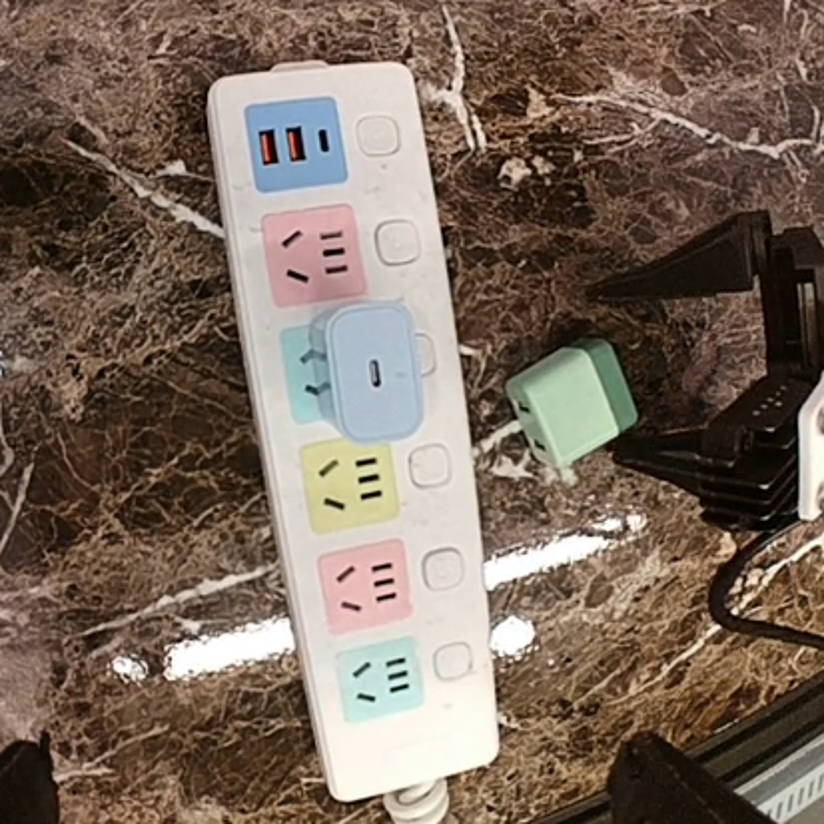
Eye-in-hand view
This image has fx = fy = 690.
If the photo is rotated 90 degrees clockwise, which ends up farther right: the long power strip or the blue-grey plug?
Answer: The long power strip
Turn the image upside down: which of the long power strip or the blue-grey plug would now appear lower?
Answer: The long power strip
